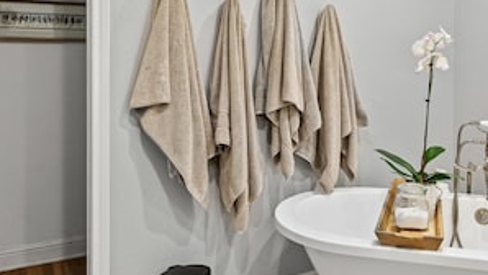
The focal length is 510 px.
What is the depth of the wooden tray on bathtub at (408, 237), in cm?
174.6
